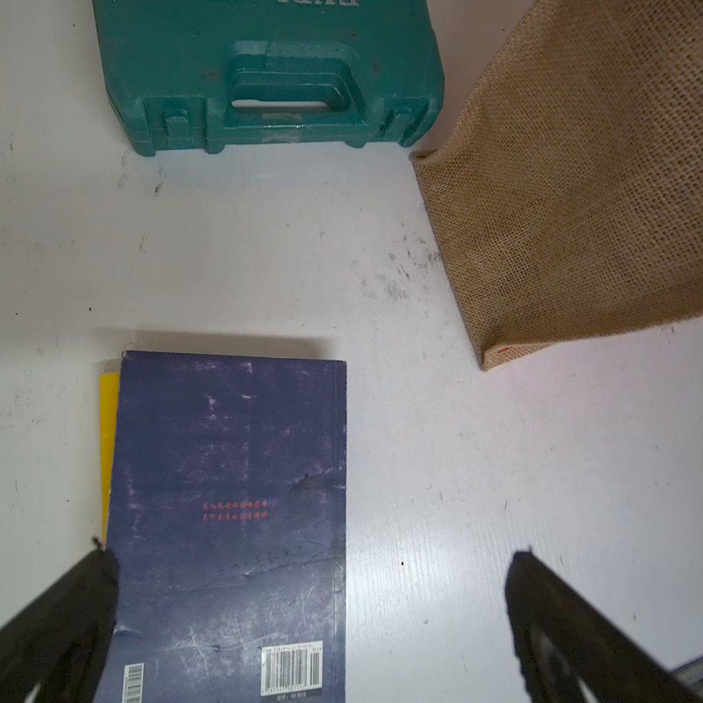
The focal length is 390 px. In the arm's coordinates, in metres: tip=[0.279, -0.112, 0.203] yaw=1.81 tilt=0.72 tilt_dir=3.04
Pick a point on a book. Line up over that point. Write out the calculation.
Book: pixel (226, 514)
Spot straight below the gripper: (242, 489)
Offset right in the image: about -0.009 m
Offset up in the image: about -0.014 m
Image right, in the arm's axes = (cos(yaw), sin(yaw)) = (cos(1.81), sin(1.81)) = (-0.237, 0.972)
Image up, in the arm's axes = (-sin(yaw), cos(yaw)) = (-0.972, -0.237)
Move = offset right * image right + offset up * image up = -0.009 * (-0.237, 0.972) + (-0.014) * (-0.972, -0.237) = (0.016, -0.005) m
New position = tip + move = (0.279, -0.112) + (0.016, -0.005) = (0.295, -0.117) m
Length of the move = sqrt(0.016^2 + (-0.005)^2) = 0.017 m
Lined up before moving (within 0.02 m)? 0.017 < 0.02, so yes
